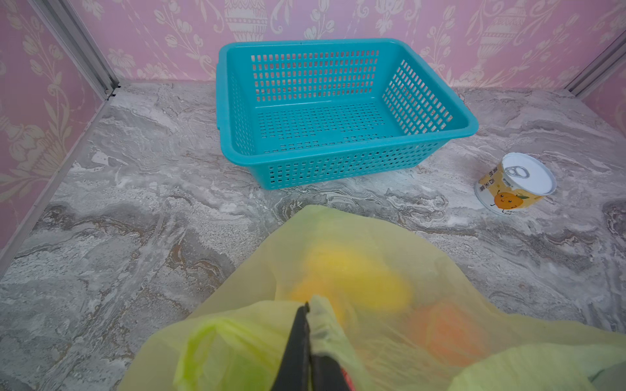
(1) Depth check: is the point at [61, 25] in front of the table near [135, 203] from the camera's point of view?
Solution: No.
